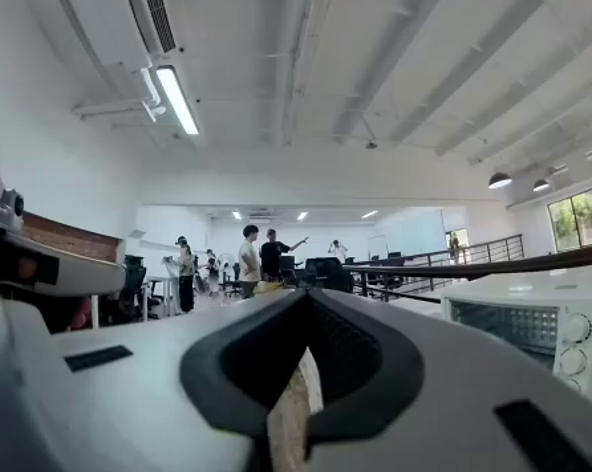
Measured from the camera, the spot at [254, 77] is 2.20 m away.
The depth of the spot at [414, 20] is 1.21 m.
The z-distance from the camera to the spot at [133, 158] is 3.10 m.
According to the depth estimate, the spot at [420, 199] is 4.14 m from the camera.
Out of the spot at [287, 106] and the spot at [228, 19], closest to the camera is the spot at [228, 19].
